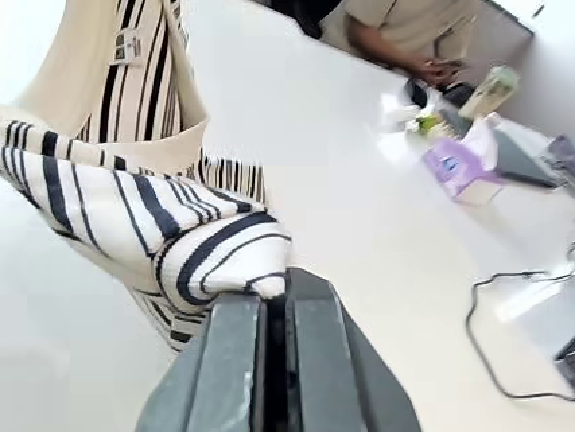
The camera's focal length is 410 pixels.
Prompt: How much greater is the camera distance to the spot at pixel (420,123) than to the spot at pixel (4,135)?
A) 10in B) 15in C) 33in D) 22in
Response: C) 33in

Prompt: What is the direct line distance between the spot at pixel (550,389) and the spot at pixel (420,123)?
A) 24in B) 11in
Response: A) 24in

Prompt: Using depth, how far is the spot at pixel (303,331) from the spot at pixel (4,135)?
A) 3in B) 6in C) 11in
Response: A) 3in

Prompt: In the actual world, the spot at pixel (248,360) is how far from the spot at pixel (164,191)?
A) 4in B) 2in C) 10in
Response: B) 2in

